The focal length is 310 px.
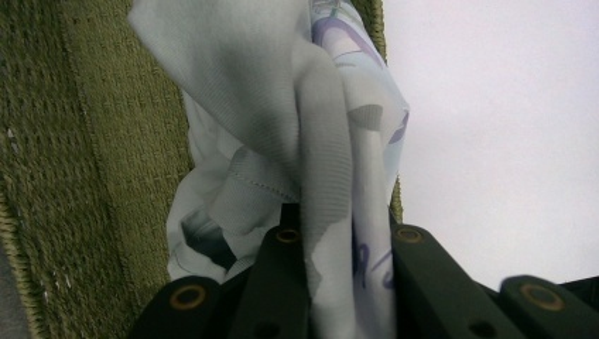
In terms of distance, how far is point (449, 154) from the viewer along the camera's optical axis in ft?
1.080

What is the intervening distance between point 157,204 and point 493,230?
14.47 inches

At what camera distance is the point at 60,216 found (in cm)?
23.1

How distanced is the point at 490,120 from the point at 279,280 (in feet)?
1.130

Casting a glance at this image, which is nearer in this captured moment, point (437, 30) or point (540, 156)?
point (437, 30)

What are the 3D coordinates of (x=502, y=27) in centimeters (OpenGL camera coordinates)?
(20.8, 14.6, -31.2)

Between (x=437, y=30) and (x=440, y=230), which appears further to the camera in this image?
(x=440, y=230)

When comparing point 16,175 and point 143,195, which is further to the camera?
point 143,195

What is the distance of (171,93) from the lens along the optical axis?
0.955 feet

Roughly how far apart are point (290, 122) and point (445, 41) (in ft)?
0.988

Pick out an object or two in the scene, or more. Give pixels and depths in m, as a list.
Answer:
- cloth (332, 177): 0.069 m

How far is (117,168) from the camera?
29.6 cm

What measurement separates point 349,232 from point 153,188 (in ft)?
0.917

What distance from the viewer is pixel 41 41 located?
247 mm

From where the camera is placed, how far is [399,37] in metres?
0.305

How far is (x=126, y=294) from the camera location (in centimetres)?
30.7

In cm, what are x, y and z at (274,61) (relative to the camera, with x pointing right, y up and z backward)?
(-0.6, 2.8, -7.9)

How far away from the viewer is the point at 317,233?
0.218 feet
